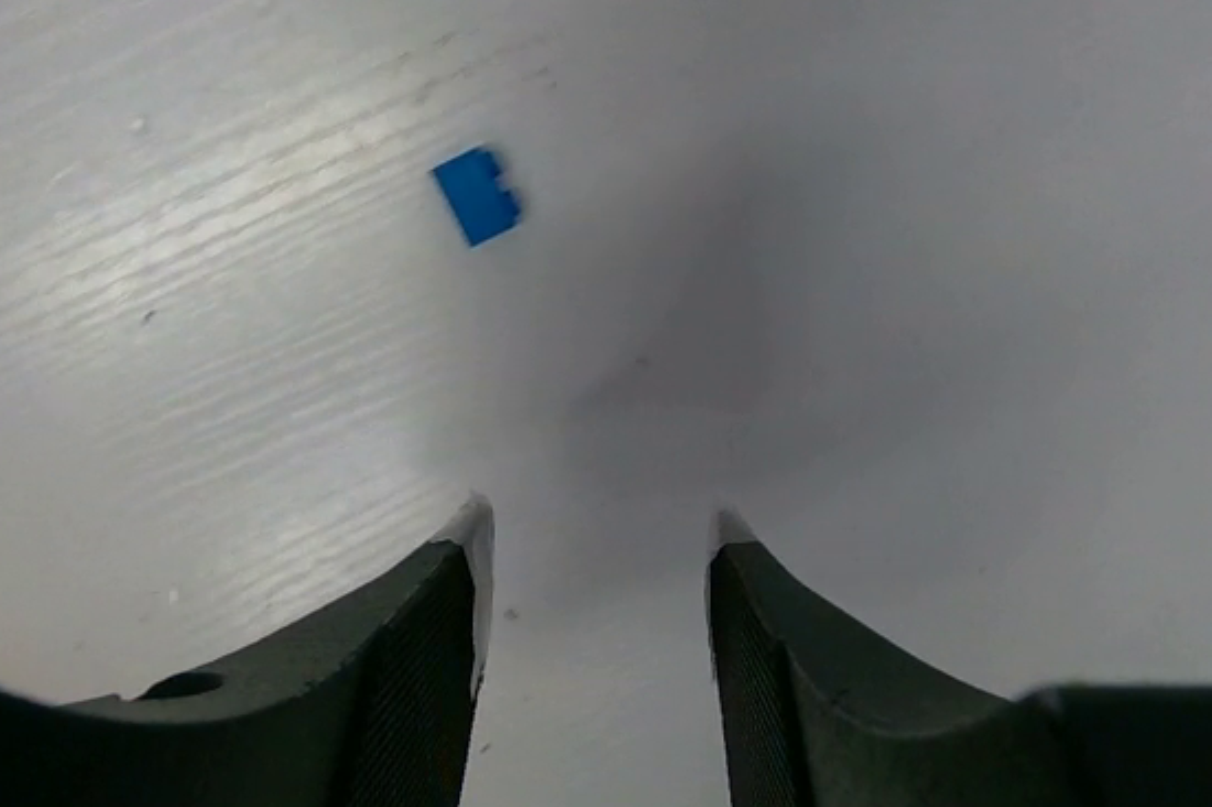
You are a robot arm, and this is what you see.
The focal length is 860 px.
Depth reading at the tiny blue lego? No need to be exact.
16 cm.
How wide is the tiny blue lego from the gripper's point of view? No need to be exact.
1 cm.
